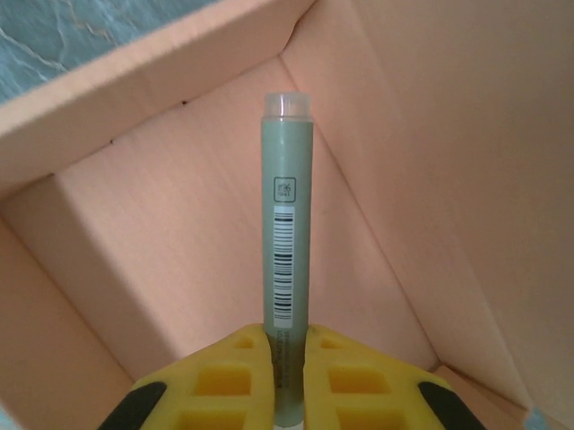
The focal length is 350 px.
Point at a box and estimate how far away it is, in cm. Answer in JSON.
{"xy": [443, 107], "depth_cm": 7.9}
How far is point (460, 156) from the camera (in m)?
0.083
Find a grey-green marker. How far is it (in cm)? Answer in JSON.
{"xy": [288, 121], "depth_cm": 7.2}
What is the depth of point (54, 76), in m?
0.103
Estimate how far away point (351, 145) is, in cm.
11.8
